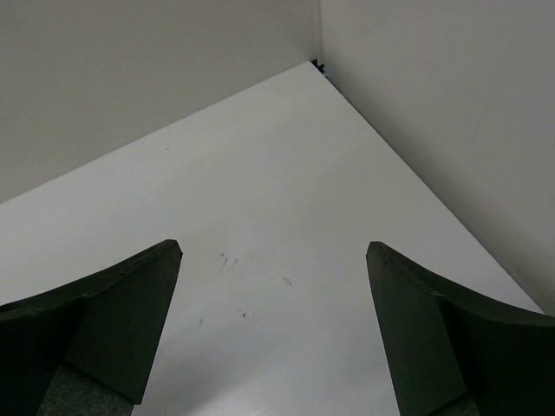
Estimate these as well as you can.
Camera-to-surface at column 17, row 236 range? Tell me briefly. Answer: Roughly 52.9 centimetres from the viewpoint.
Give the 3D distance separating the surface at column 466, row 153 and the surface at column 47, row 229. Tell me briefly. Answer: 61.1 centimetres
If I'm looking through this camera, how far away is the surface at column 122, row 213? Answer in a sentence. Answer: It's 52.3 centimetres away.
